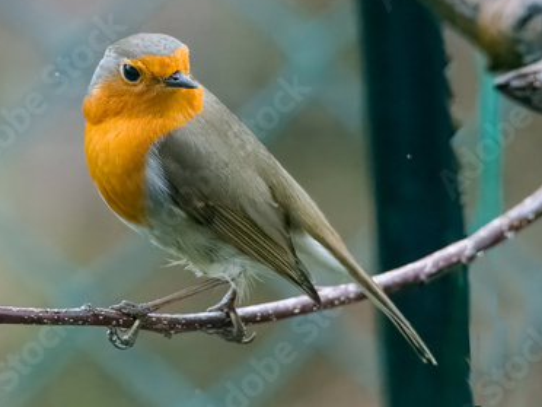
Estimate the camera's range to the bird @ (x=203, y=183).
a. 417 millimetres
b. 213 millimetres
a. 417 millimetres
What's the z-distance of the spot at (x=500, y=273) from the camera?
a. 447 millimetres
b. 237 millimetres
a. 447 millimetres
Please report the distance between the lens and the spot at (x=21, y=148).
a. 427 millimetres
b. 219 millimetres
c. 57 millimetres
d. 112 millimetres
a. 427 millimetres
